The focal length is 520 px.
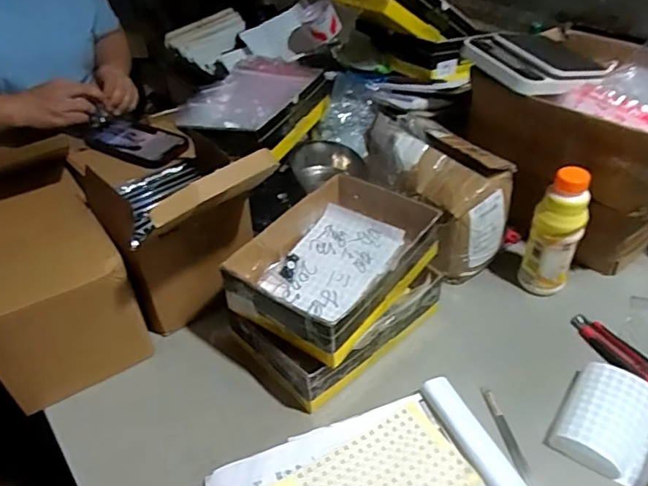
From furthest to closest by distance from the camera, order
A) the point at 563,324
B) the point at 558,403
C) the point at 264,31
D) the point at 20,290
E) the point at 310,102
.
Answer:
the point at 264,31 > the point at 310,102 > the point at 563,324 > the point at 558,403 > the point at 20,290

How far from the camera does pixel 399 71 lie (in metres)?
1.043

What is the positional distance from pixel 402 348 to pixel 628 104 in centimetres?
47.0

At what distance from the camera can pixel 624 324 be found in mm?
707

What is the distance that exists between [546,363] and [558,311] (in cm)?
10.5

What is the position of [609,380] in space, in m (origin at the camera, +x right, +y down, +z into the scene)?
(0.340, 0.164, 0.604)

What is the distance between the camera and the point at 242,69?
96.4cm

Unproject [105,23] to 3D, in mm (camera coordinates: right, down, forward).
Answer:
(-428, -428, 1048)

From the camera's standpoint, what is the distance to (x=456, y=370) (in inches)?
26.26

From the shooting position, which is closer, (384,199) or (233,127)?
(384,199)

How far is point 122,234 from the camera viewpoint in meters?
0.612

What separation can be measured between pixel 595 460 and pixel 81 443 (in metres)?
0.583

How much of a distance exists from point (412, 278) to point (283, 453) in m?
0.268

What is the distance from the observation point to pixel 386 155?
2.511 feet

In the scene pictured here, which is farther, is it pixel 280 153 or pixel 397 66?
pixel 397 66

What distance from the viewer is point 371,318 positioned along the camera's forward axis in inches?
23.98

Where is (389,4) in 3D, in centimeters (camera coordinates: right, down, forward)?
(11.2, -40.1, 89.6)

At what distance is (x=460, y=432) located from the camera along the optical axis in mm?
580

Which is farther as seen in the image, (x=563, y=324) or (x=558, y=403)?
(x=563, y=324)

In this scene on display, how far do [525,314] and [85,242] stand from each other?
596 millimetres

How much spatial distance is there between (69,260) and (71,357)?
0.393 feet

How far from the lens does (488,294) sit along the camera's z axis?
0.777 metres

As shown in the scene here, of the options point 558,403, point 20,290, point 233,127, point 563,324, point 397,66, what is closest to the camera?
point 20,290
